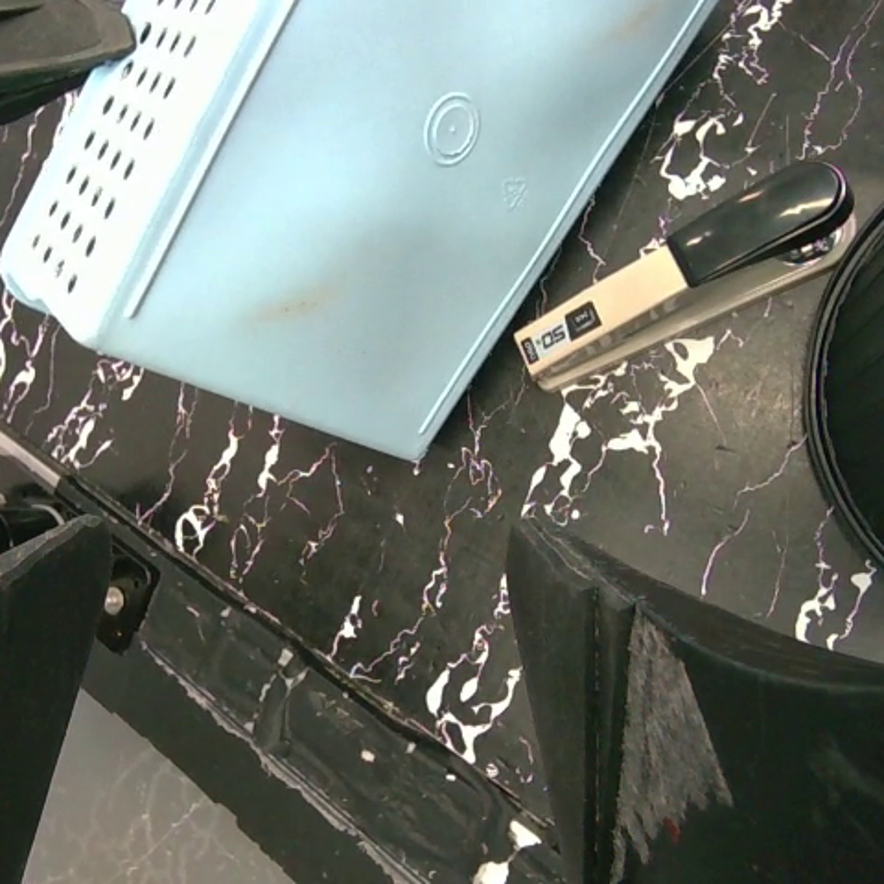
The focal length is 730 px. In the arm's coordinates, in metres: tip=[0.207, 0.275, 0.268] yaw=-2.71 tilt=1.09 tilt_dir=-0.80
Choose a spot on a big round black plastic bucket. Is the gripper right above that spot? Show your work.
Big round black plastic bucket: at (870, 396)
Where the gripper would land: (585, 530)
Offset right in the picture ≈ 0.121 m
Offset up in the picture ≈ 0.055 m
Picture right, in the arm's axes = (cos(yaw), sin(yaw)) = (cos(-2.71), sin(-2.71)) = (-0.908, -0.418)
Picture up, in the arm's axes = (-sin(yaw), cos(yaw)) = (0.418, -0.908)
Move = offset right × picture right + offset up × picture up = 0.121 × (-0.908, -0.418) + 0.055 × (0.418, -0.908) = (-0.087, -0.101) m
Target = tip + move = (0.207, 0.275) + (-0.087, -0.101) = (0.120, 0.174) m
Distance to move = √((-0.087)² + (-0.101)²) = 0.133 m
Lined up (within 0.02 m)? 0.133 ≥ 0.02, so no
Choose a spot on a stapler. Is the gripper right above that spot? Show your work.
Stapler: at (783, 231)
Where the gripper would land: (585, 530)
Offset right in the picture ≈ 0.093 m
Offset up in the picture ≈ 0.117 m
Picture right, in the arm's axes = (cos(yaw), sin(yaw)) = (cos(-2.71), sin(-2.71)) = (-0.908, -0.418)
Picture up, in the arm's axes = (-sin(yaw), cos(yaw)) = (0.418, -0.908)
Move = offset right × picture right + offset up × picture up = 0.093 × (-0.908, -0.418) + 0.117 × (0.418, -0.908) = (-0.036, -0.145) m
Target = tip + move = (0.207, 0.275) + (-0.036, -0.145) = (0.171, 0.130) m
Distance to move = √((-0.036)² + (-0.145)²) = 0.149 m
Lined up (within 0.02 m)? 0.149 ≥ 0.02, so no
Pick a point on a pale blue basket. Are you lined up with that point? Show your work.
Pale blue basket: at (297, 210)
Where the gripper would land: (585, 530)
Offset right in the picture ≈ -0.055 m
Offset up in the picture ≈ 0.111 m
Picture right, in the arm's axes = (cos(yaw), sin(yaw)) = (cos(-2.71), sin(-2.71)) = (-0.908, -0.418)
Picture up, in the arm's axes = (-sin(yaw), cos(yaw)) = (0.418, -0.908)
Move = offset right × picture right + offset up × picture up = -0.055 × (-0.908, -0.418) + 0.111 × (0.418, -0.908) = (0.096, -0.078) m
Target = tip + move = (0.207, 0.275) + (0.096, -0.078) = (0.303, 0.197) m
Distance to move = √(0.096² + (-0.078)²) = 0.124 m
Lined up (within 0.02 m)? 0.124 ≥ 0.02, so no
